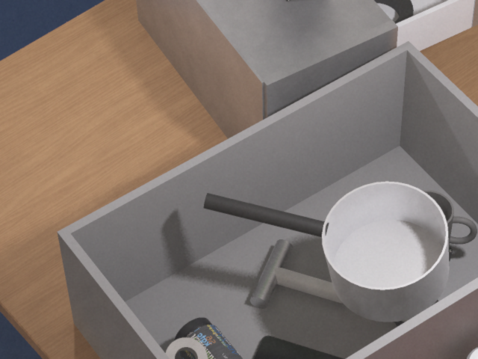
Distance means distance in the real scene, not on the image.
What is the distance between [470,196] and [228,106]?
394 millimetres

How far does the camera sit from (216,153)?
7.660ft

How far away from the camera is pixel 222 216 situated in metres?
2.449

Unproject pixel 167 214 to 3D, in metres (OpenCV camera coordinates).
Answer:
(-0.100, 0.049, 2.361)

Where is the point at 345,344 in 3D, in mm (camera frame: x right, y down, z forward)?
(152, 235, 2389)

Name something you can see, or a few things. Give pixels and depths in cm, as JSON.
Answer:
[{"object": "jar", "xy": [208, 339], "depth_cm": 232.2}]

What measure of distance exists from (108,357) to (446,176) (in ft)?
1.927

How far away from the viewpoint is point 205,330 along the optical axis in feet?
7.655

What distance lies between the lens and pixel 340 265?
2347 millimetres

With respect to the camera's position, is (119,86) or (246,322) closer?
(246,322)

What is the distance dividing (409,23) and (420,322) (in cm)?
55.1

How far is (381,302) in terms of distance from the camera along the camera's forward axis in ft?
7.367

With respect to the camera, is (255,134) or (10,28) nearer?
(255,134)

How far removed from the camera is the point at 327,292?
2421mm

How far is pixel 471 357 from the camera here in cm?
223.0

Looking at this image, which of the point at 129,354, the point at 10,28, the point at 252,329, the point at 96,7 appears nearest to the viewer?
the point at 129,354

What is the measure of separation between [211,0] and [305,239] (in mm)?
383

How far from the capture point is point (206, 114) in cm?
267.2
